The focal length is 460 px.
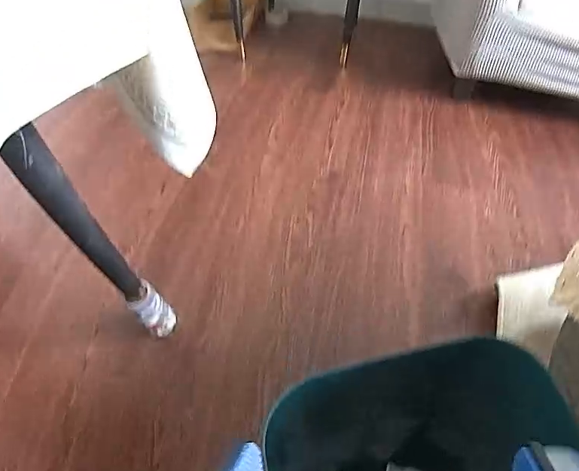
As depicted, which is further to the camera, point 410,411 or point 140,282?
point 140,282

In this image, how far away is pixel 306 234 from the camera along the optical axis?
789mm

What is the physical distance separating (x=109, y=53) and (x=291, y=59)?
41.90 inches

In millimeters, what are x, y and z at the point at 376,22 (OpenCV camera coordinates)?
(267, -774, 1519)

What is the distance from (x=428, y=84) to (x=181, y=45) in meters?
0.95

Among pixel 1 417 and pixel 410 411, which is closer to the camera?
pixel 410 411

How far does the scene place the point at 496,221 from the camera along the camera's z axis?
0.81 metres

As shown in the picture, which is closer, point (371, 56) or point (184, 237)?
point (184, 237)

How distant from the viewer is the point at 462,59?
100.0cm

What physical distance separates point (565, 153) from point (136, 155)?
998mm

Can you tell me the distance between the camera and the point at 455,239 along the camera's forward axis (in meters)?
0.78

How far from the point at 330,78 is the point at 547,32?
562 mm

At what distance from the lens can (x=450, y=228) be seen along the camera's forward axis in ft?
2.60

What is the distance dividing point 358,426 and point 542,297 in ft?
1.34

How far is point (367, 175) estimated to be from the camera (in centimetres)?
89.8

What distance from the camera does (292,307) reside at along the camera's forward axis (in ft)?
2.26

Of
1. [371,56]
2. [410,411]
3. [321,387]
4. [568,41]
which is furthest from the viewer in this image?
[371,56]

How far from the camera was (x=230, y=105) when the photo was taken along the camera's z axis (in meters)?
1.11

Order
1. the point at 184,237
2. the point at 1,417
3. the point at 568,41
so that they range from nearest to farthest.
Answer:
the point at 1,417 < the point at 184,237 < the point at 568,41

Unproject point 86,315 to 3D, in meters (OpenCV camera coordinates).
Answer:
(-0.336, 0.112, 0.698)

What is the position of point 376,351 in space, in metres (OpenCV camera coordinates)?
(0.120, 0.162, 0.627)

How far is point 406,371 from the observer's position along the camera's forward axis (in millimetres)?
333

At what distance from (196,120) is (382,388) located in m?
0.29
